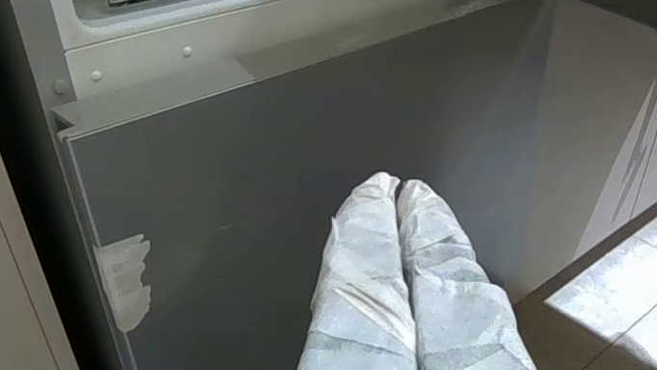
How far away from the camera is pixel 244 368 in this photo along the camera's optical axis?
68.5cm

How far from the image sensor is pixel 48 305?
60.0 cm

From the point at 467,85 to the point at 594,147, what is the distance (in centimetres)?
61.9

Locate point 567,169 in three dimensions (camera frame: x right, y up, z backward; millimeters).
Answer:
(450, 30, -1209)

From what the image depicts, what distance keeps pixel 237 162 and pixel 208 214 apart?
53mm

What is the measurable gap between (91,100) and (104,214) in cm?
9.2

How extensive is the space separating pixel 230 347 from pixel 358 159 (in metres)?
0.236

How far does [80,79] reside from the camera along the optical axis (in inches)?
20.32

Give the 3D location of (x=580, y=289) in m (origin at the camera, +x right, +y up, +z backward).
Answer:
(0.594, -0.246, -1.494)

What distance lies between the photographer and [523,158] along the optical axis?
35.64 inches

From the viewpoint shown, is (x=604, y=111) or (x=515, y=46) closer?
(x=515, y=46)

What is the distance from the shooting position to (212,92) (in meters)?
0.525

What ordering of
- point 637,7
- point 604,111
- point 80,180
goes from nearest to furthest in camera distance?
point 80,180, point 637,7, point 604,111

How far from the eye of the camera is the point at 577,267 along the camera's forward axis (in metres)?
1.507

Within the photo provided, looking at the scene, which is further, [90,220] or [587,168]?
[587,168]

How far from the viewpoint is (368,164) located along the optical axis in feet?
2.238

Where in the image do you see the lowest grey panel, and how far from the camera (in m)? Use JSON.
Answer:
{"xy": [300, 131], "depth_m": 0.601}

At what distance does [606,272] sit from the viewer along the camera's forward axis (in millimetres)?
1541
